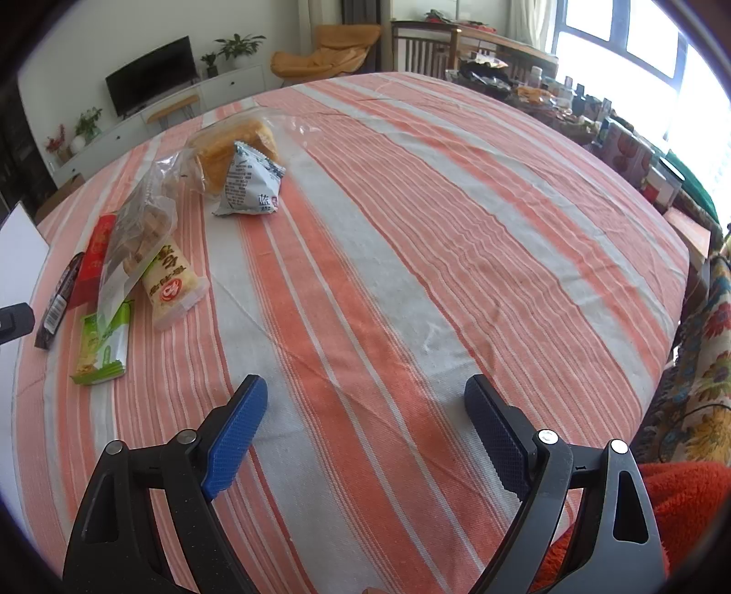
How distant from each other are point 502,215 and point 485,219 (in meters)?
0.02

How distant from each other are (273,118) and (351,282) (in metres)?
0.18

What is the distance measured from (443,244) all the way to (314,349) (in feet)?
0.33

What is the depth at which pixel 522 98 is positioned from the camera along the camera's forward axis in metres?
0.46

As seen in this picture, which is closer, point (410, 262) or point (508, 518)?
point (508, 518)

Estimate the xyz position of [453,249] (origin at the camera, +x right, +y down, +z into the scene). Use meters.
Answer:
(0.055, -0.032, 0.161)

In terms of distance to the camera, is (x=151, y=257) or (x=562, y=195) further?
(x=562, y=195)

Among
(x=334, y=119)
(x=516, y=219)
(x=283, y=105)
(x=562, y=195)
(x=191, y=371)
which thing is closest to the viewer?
(x=191, y=371)

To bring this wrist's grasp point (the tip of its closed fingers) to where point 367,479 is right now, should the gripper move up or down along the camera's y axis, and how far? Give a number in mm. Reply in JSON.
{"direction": "down", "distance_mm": 33}

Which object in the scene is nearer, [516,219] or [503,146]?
[516,219]

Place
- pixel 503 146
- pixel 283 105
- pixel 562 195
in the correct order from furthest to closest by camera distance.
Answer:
pixel 283 105 → pixel 503 146 → pixel 562 195

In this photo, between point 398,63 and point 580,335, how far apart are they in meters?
2.44

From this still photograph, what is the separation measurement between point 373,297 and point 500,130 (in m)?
0.32

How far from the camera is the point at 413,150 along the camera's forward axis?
23.9cm

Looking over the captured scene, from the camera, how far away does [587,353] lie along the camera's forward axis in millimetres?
119

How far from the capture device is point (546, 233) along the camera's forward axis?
173 mm

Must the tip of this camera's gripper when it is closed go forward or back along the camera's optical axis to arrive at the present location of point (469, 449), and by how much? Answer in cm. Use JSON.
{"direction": "back", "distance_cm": 2.9}

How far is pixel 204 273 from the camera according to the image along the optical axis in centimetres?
16.0

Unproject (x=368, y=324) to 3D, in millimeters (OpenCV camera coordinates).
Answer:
(3, 10, 137)

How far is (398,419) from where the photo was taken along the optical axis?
0.361 feet

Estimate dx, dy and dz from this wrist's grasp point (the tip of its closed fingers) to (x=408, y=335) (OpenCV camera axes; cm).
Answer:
(2.2, -2.1, 0.3)

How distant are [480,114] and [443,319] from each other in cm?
37.0

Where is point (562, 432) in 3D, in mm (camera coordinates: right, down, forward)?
(96, 61, 98)

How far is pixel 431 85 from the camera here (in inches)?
16.82

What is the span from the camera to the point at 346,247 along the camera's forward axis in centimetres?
16.6

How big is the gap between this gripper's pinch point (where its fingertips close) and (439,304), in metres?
0.05

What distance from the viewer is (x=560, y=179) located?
22.2 centimetres
